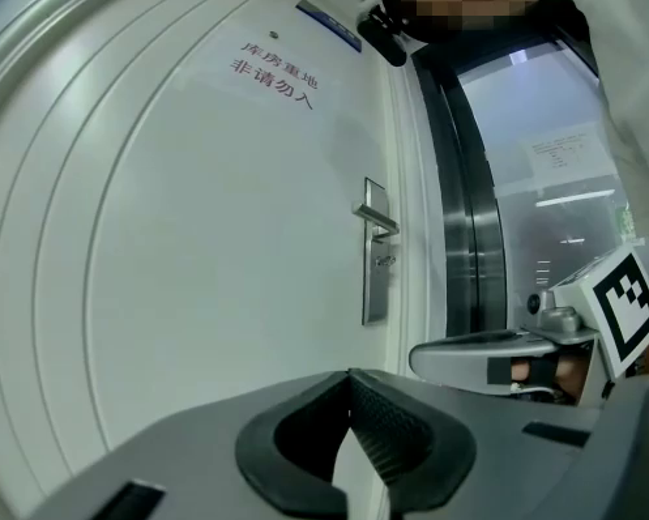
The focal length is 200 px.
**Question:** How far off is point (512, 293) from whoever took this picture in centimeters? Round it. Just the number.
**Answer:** 50

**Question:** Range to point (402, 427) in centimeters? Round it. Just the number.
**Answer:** 6

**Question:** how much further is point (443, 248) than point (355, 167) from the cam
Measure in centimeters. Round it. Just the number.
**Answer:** 15

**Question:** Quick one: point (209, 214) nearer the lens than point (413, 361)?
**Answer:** no

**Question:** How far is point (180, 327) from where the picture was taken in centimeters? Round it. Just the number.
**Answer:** 21

